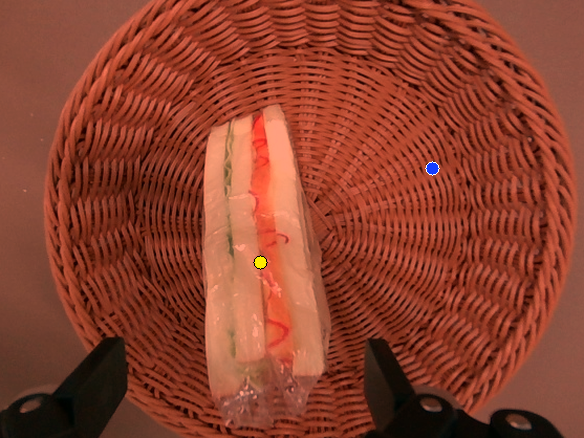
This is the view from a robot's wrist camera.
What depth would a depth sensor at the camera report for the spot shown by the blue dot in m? 0.259 meters
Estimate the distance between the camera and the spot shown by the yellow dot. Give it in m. 0.183 meters
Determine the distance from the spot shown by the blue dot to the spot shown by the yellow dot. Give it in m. 0.138 meters
